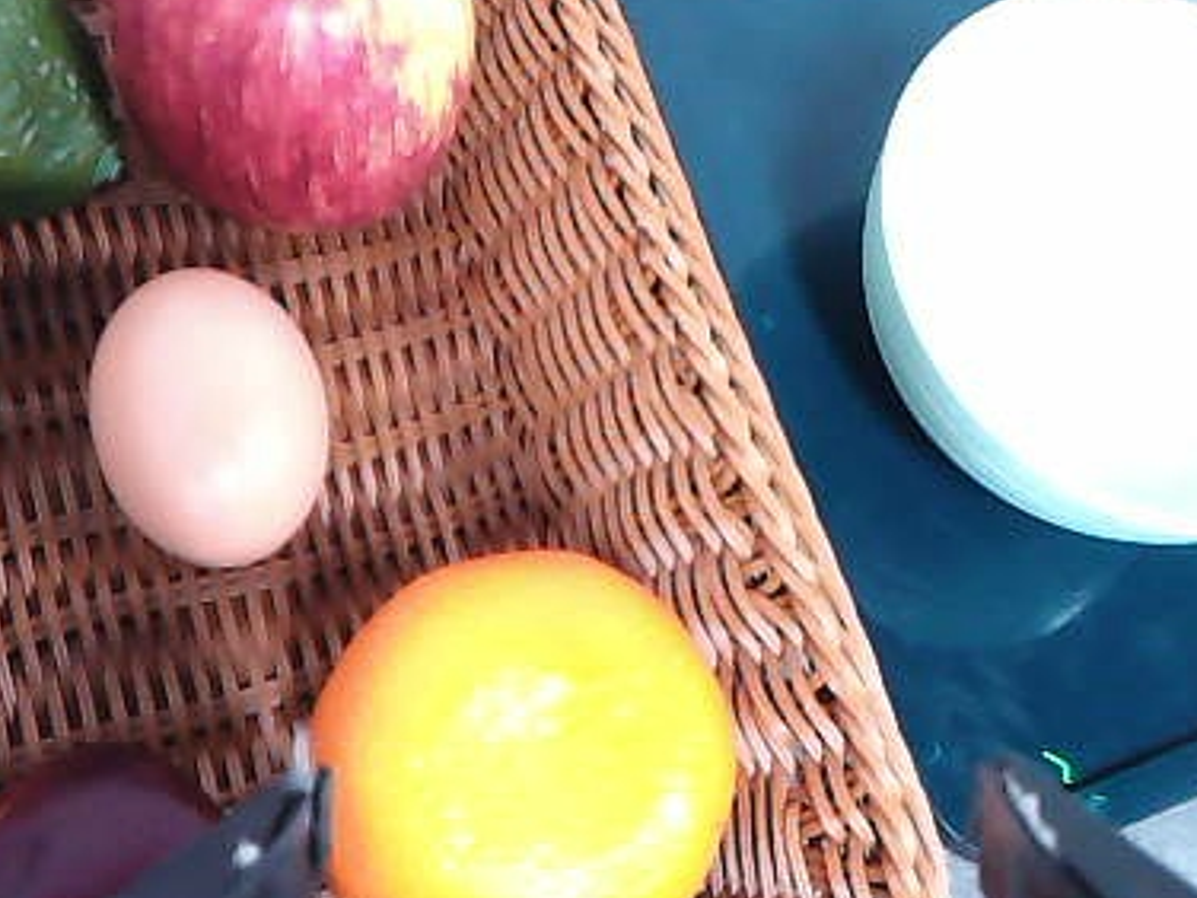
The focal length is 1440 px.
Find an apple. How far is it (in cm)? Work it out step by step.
Position in the image: (291, 20)
Edges: (113, 31), (472, 31)
Size in pixels = 472 - 113 = 359 px
Physical size ≈ 6.7 cm
Distance from the camera = focal length × physical size / size in pixels = 1440 × 6.7 / 359 = 26.9 cm
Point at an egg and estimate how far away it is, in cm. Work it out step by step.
Position in the image: (205, 415)
Edges: (173, 271), (246, 565)
Size in pixels = √((246 - 173)² + (565 - 271)²) = 303 px
Physical size ≈ 5.9 cm
Distance from the camera = focal length × physical size / size in pixels = 1440 × 5.9 / 303 = 28.0 cm
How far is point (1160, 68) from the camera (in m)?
0.368
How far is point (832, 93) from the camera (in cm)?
39.3
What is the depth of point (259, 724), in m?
0.294
